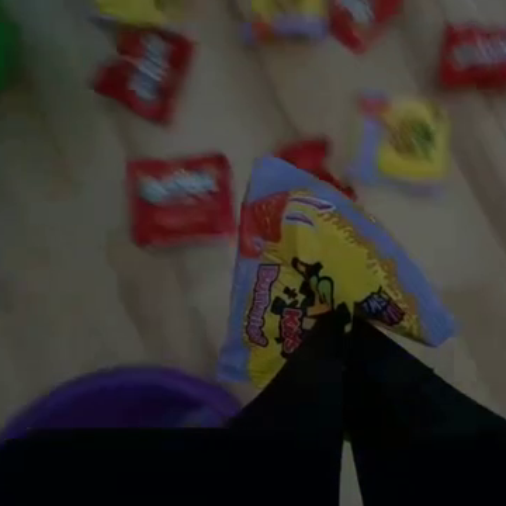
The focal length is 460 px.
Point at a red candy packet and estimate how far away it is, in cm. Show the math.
Pixel: (482, 63)
Opposite edges: (486, 28), (486, 89)
Apparent size = 89 − 28 = 61 px
Physical size ≈ 5.3 cm
Depth = focal length × physical size / apparent size = 460 × 5.3 / 61 = 40.0 cm
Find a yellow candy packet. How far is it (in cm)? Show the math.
Pixel: (404, 139)
Opposite edges: (360, 137), (447, 146)
Apparent size = √((447 − 360)² + (146 − 137)²) = 87 px
Physical size ≈ 7.2 cm
Depth = focal length × physical size / apparent size = 460 × 7.2 / 87 = 38.1 cm
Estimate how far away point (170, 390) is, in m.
0.23
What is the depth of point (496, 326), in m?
0.37
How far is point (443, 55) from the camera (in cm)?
38.9
